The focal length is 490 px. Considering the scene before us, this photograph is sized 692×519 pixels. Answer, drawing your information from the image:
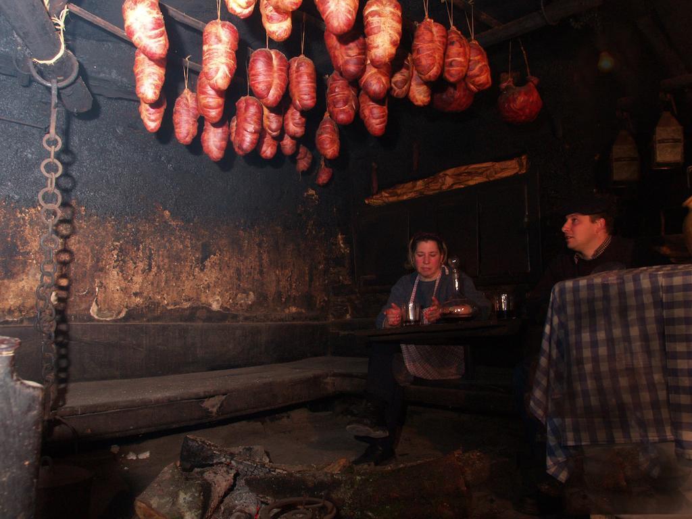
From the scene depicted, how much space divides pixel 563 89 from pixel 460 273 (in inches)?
105

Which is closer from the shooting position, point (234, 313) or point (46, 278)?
point (46, 278)

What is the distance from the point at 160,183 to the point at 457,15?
3608 mm

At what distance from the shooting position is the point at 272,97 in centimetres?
430

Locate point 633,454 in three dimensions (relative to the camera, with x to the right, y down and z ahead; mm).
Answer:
(1194, 809, 2027)

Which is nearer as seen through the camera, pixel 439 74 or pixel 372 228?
pixel 439 74

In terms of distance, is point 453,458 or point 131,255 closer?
point 453,458

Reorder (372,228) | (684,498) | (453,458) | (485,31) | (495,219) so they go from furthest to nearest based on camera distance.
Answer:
1. (372,228)
2. (495,219)
3. (485,31)
4. (453,458)
5. (684,498)

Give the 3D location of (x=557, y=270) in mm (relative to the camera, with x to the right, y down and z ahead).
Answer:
(1576, 83, 3633)

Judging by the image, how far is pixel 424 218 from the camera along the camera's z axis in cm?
643

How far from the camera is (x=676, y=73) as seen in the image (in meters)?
4.71

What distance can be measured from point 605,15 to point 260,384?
4633 mm

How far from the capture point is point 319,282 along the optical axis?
286 inches

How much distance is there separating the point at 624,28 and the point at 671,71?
2.05ft

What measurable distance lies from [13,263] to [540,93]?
558 centimetres

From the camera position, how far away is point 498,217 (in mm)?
5727

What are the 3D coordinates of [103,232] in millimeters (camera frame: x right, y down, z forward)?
(-2483, -273, 4992)

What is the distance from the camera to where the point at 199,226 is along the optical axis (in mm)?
5883

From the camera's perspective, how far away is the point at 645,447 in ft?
6.42

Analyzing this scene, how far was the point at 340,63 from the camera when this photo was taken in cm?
391

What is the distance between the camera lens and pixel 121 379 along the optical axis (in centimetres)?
482

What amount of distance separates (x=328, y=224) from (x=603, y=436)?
225 inches

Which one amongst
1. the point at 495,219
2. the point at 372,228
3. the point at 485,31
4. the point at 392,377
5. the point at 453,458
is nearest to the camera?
the point at 453,458
